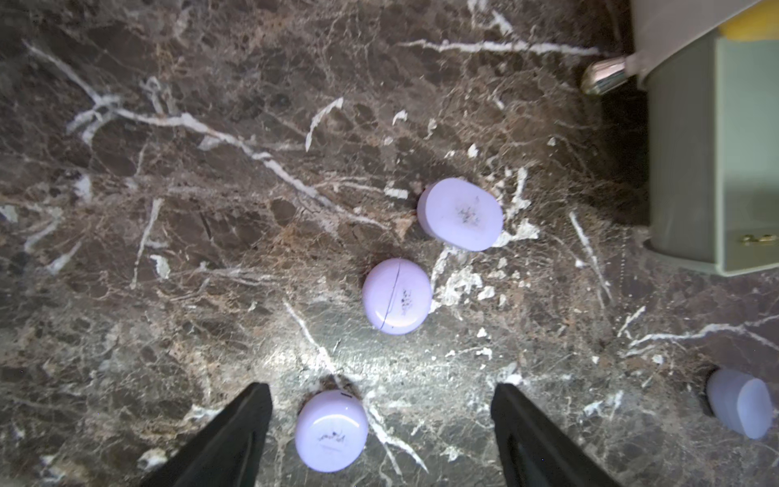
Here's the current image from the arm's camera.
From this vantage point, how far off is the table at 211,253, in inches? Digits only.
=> 7.0
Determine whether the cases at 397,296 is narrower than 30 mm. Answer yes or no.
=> no
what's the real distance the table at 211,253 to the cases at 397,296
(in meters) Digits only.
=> 0.124
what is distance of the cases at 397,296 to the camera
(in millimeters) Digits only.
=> 182
